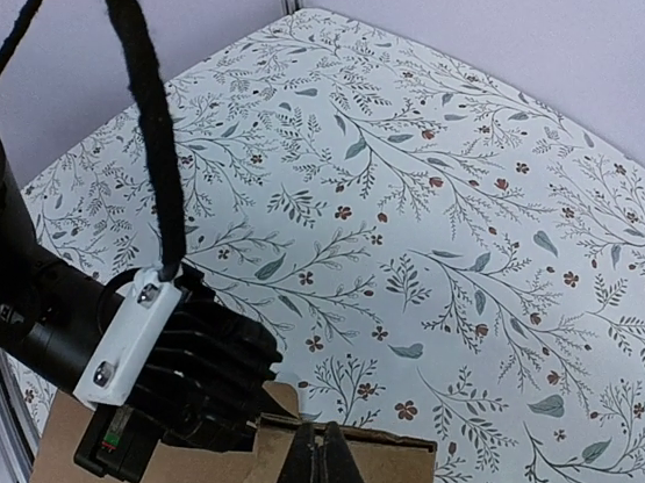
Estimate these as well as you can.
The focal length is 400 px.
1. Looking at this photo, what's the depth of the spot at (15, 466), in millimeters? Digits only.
263
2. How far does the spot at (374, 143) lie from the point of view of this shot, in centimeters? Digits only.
44.3
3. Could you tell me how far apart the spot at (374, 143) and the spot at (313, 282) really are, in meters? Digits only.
0.186
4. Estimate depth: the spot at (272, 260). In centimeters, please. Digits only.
37.1
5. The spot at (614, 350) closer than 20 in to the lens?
yes
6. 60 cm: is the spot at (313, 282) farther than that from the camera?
no
